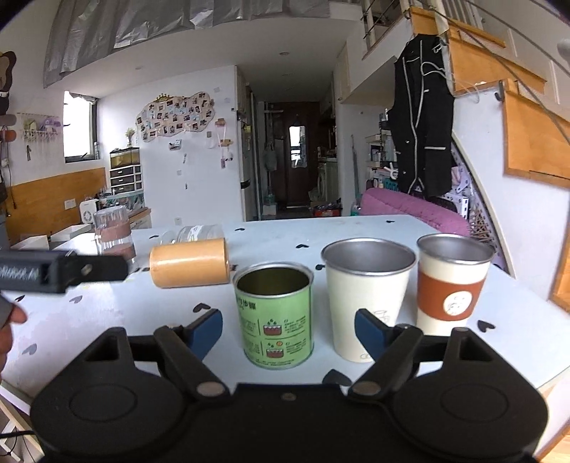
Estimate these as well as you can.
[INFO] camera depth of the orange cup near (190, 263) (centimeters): 36.8
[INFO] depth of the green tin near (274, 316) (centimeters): 21.0
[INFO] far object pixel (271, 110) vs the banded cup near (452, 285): pixel (271, 110)
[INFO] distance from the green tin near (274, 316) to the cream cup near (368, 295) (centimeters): 7.7
